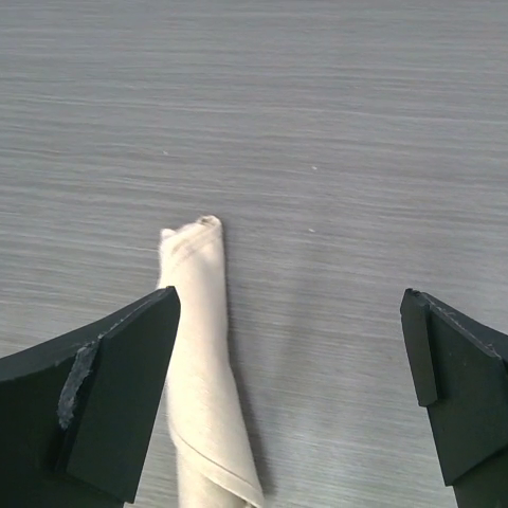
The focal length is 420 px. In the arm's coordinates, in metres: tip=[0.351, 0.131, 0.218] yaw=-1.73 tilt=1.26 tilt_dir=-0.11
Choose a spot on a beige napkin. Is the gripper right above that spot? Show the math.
Beige napkin: at (207, 431)
Going straight down, the gripper lands at: (326, 366)
Error right in the picture ≈ -0.080 m
Error up in the picture ≈ -0.047 m
Picture right, in the arm's axes = (cos(yaw), sin(yaw)) = (cos(-1.73), sin(-1.73)) = (-0.159, -0.987)
Picture up, in the arm's axes = (-sin(yaw), cos(yaw)) = (0.987, -0.159)
Move = error right * picture right + error up * picture up = -0.080 * (-0.159, -0.987) + (-0.047) * (0.987, -0.159) = (-0.034, 0.086) m
Goal = tip + move = (0.351, 0.131) + (-0.034, 0.086) = (0.317, 0.217) m
Distance to move = sqrt((-0.034)^2 + 0.086^2) = 0.092 m
Lined up (within 0.02 m)? 0.092 >= 0.02, so no
